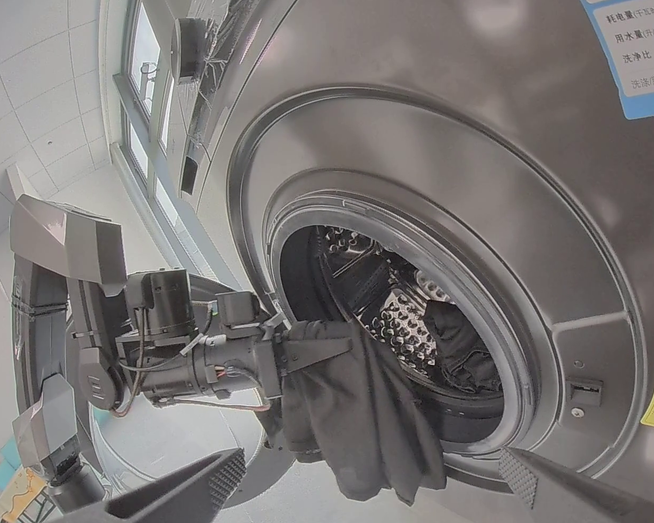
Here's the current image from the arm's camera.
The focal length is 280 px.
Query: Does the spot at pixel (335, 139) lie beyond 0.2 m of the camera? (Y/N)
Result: N
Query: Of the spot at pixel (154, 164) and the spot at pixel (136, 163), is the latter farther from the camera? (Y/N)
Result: Y
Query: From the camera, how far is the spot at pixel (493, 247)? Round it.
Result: 0.12 m
